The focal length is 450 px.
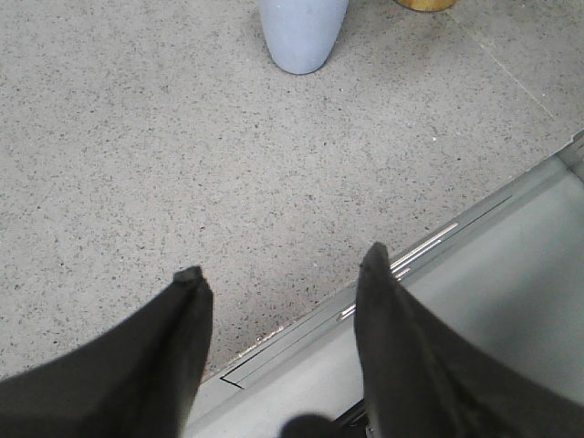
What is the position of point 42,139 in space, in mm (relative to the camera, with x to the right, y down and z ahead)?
(-210, -50, 378)

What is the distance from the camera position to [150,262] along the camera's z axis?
337 millimetres

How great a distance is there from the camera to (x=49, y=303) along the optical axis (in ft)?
1.057

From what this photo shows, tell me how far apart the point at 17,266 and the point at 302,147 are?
9.31 inches

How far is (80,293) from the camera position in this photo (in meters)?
0.326

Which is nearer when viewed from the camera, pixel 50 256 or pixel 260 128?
pixel 50 256

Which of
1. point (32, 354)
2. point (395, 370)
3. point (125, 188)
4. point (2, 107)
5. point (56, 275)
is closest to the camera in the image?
point (395, 370)

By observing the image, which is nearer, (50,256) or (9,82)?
(50,256)

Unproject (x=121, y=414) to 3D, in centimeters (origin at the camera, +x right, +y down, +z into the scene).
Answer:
(-2.5, 3.2, 6.6)

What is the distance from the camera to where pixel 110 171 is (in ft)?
1.207

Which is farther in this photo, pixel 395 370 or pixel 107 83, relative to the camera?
pixel 107 83

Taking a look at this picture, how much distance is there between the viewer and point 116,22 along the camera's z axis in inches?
17.09

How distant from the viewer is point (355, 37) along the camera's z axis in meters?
0.436

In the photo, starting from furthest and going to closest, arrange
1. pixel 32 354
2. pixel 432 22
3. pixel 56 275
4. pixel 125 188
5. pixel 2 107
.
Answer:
pixel 432 22
pixel 2 107
pixel 125 188
pixel 56 275
pixel 32 354

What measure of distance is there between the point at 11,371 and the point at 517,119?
17.46 inches

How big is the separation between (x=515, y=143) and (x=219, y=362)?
303mm

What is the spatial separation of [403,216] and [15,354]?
298 millimetres

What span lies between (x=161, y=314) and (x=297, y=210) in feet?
0.887

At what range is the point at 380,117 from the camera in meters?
0.399

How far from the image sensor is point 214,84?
1.338 feet

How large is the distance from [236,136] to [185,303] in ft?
0.981

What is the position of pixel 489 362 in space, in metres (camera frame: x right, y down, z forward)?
(0.033, 0.028, 0.077)

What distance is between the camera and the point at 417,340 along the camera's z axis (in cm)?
8.5
